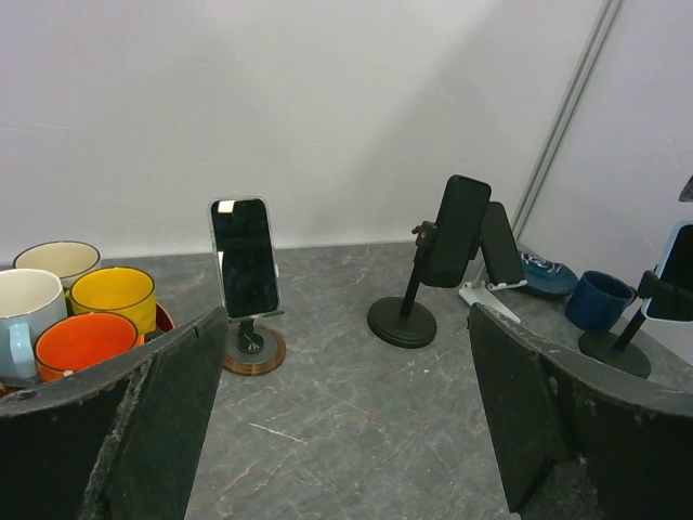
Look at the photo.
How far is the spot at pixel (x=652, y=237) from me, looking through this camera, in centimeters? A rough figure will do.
83 centimeters
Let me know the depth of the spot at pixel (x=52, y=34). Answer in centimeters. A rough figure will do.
54 centimeters
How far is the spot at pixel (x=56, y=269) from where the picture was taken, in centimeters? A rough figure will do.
51 centimeters
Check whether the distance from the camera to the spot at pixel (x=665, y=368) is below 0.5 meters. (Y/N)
N
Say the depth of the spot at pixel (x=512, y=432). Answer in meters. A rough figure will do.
0.11 meters
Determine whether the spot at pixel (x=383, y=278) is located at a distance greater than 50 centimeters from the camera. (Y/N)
Y
